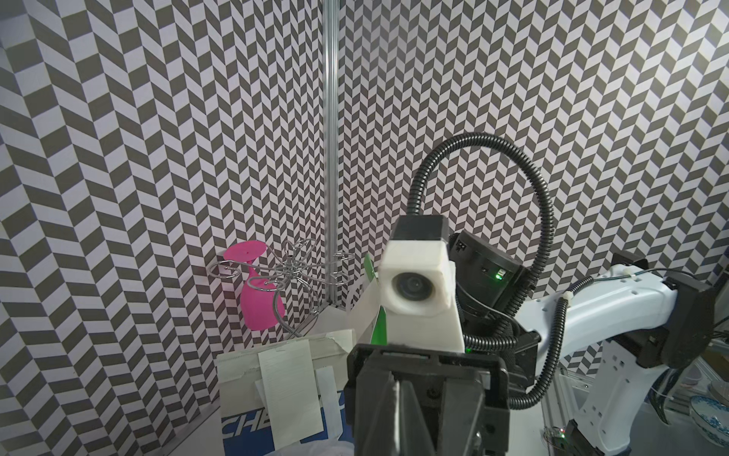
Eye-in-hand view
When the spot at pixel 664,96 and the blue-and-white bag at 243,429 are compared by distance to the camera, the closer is the blue-and-white bag at 243,429.
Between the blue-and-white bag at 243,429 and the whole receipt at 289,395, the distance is 2.9 inches.
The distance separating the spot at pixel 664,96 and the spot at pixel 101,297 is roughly 40.6 inches.
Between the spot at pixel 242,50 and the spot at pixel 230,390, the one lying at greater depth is the spot at pixel 242,50.
